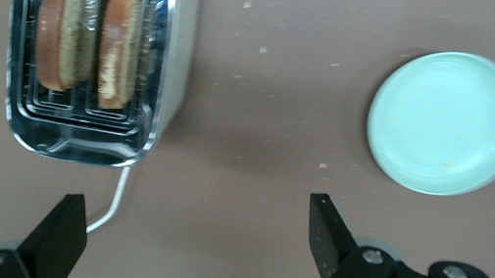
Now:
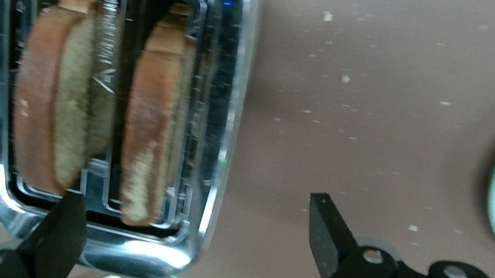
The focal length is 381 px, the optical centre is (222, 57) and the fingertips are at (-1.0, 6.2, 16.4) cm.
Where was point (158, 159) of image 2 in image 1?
[122, 52]
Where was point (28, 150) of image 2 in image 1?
[44, 52]
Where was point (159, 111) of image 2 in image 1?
[121, 24]
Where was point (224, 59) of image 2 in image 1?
[162, 5]
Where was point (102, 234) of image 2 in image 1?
[84, 132]
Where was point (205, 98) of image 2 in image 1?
[151, 32]
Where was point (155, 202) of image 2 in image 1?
[120, 82]
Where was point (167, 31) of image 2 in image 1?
out of view
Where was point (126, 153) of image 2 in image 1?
[102, 50]
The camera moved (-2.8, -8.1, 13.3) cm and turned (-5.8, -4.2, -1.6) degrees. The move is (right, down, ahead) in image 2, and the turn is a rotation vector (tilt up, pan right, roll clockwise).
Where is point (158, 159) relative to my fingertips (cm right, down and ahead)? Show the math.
Same point in image 1: (122, 52)
Lens distortion: small
With the camera's turn undone = (122, 52) rotated by (5.8, 4.2, 1.6) degrees = (152, 11)
Shift in y = 11 − 159 = -148 px
Pixels from centre = 11 − 57 = -46 px
Depth = (focal length × move down − pixels from centre × move ahead) / shift = (381 × (-8.1) − (-46) × 13.3) / (-148) = (-3086.1 − (-611.8)) / (-148) = -2474.3 / (-148) = 16.7 cm
Right of the camera = (x − centre x) × depth / focal length = (158 − 222) × 16.7 / 381 = -2.8 cm
Down from the camera = (y − centre y) × depth / focal length = (159 − 57) × 16.7 / 381 = 4.5 cm
From the fingertips = (right, down, depth) − fingertips = (-2.8, 4.5, 16.7) − (-1.0, 6.2, 16.4) = (-1.8, -1.7, 0.3) cm
Between the fingers? maybe
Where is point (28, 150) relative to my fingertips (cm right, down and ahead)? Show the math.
Same point in image 1: (44, 52)
Lens distortion: small
With the camera's turn undone = (44, 52) rotated by (5.8, 4.2, 1.6) degrees = (77, 9)
Shift in y = 9 − 150 = -141 px
Pixels from centre = 9 − 57 = -48 px
Depth = (focal length × move down − pixels from centre × move ahead) / shift = (381 × (-8.1) − (-48) × 13.3) / (-141) = (-3086.1 − (-638.4)) / (-141) = -2447.7 / (-141) = 17.4 cm
Right of the camera = (x − centre x) × depth / focal length = (28 − 222) × 17.4 / 381 = -8.9 cm
Down from the camera = (y − centre y) × depth / focal length = (150 − 57) × 17.4 / 381 = 4.2 cm
From the fingertips = (right, down, depth) − fingertips = (-8.9, 4.2, 17.4) − (-1.0, 6.2, 16.4) = (-7.9, -2.0, 1.0) cm
Between the fingers? no
